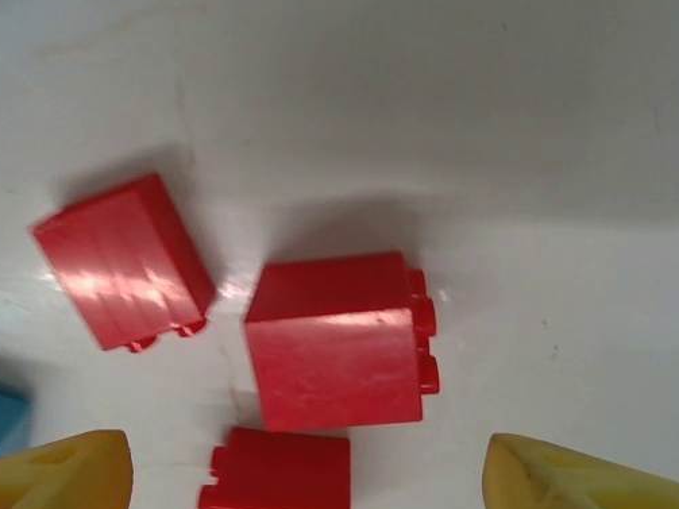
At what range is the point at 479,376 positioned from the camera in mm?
157

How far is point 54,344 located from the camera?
156mm

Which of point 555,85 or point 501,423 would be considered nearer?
point 555,85

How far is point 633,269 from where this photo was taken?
0.473 feet

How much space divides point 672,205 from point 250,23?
0.369 feet

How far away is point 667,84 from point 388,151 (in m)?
0.065

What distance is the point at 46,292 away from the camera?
0.149 metres

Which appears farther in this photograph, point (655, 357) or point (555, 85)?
point (655, 357)

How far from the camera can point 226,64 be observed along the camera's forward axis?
0.412 ft

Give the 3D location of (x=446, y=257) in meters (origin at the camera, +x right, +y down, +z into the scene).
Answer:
(0.028, 0.001, 0.143)

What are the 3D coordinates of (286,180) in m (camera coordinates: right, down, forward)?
(-0.014, -0.019, 0.136)

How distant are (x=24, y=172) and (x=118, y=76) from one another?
1.49 inches

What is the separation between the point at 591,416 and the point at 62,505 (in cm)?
14.8

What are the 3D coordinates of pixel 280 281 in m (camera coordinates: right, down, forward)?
(-0.015, 0.007, 0.134)

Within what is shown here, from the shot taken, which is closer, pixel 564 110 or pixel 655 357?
pixel 564 110

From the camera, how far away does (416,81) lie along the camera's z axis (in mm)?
127

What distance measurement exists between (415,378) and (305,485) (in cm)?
5.3

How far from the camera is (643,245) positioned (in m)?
0.142

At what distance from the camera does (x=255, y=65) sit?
0.126 meters

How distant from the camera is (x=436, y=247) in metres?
0.143

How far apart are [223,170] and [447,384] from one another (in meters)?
0.089
